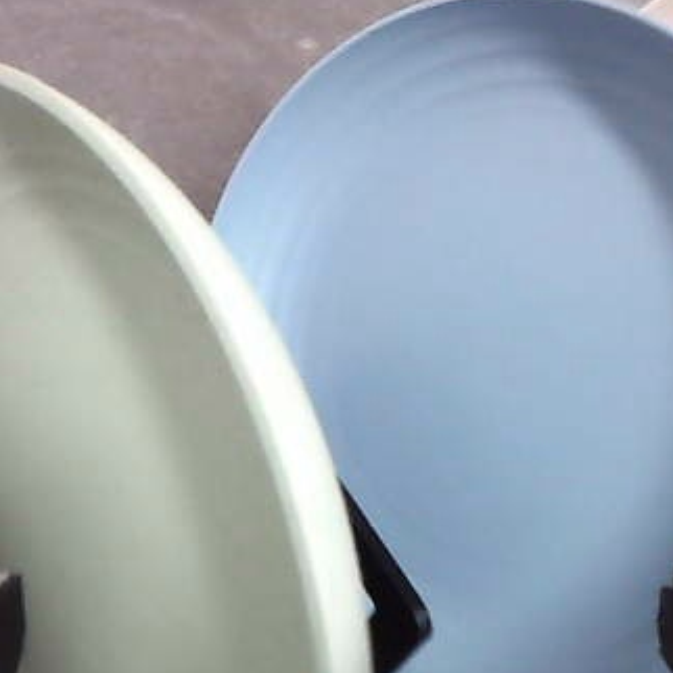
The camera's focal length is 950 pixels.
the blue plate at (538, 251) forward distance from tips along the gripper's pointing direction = 145 millimetres
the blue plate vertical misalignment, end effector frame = up: 21 millimetres
